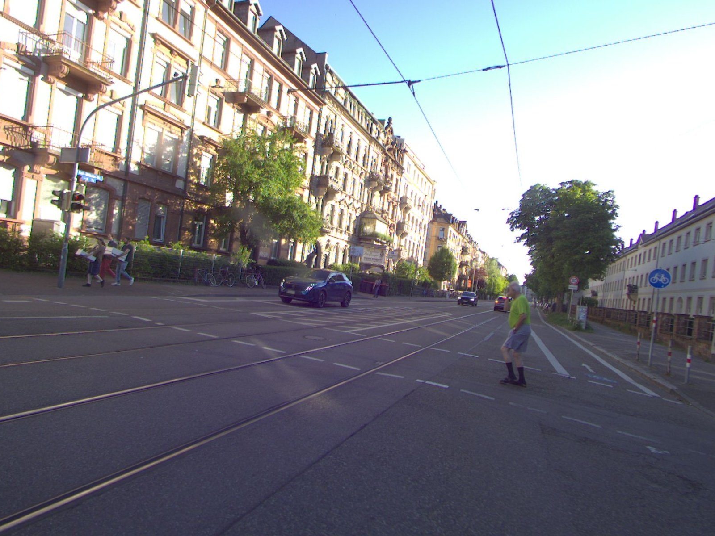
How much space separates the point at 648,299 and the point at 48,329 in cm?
6058

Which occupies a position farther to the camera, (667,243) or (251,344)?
(667,243)

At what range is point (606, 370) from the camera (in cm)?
1264

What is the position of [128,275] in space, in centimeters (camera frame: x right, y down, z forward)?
(-843, 28, 1615)

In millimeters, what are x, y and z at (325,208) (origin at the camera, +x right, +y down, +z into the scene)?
(-3124, -5454, 42386)

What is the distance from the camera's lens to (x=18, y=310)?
9226 mm

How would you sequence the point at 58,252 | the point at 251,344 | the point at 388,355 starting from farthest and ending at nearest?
the point at 58,252, the point at 388,355, the point at 251,344

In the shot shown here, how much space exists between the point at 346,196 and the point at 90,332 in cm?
3974

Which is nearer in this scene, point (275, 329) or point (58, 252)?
point (275, 329)

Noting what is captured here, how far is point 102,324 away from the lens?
8550 mm

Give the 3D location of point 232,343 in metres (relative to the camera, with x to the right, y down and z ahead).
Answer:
(-2.46, 1.42, 8.60)

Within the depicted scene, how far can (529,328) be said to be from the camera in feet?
25.1

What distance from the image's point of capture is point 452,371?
8.33 metres

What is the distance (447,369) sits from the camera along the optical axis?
8566mm

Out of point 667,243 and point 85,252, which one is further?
point 667,243

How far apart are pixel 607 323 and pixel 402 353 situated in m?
38.4

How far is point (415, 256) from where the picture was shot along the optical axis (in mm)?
76420

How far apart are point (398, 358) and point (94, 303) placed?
872cm

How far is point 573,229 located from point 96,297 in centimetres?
3095

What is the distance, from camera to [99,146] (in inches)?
822

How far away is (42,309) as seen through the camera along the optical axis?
9649 mm

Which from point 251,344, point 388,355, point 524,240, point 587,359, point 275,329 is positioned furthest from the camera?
point 524,240

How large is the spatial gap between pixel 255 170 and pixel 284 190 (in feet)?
8.44
